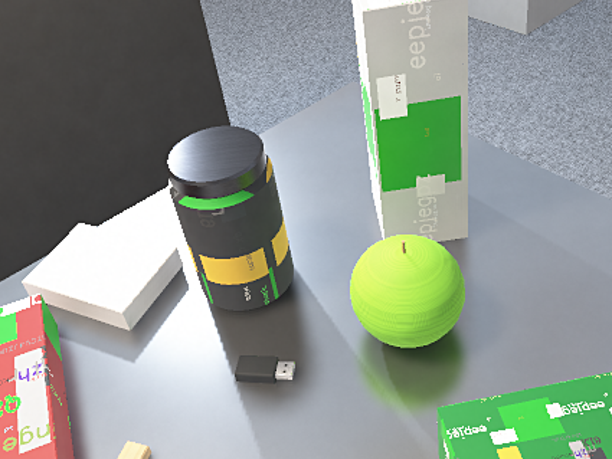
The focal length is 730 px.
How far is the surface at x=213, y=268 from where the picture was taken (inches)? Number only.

21.0

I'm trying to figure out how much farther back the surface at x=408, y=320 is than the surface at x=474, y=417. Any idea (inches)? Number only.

3.8

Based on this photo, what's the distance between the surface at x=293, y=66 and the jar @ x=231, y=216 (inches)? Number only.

69.7

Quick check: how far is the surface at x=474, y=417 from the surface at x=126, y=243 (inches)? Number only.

13.6

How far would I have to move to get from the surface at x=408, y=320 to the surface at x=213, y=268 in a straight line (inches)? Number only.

5.9

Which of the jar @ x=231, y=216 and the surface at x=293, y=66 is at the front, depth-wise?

jar @ x=231, y=216

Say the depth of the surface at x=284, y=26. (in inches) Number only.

95.1

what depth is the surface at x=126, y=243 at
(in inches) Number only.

24.1

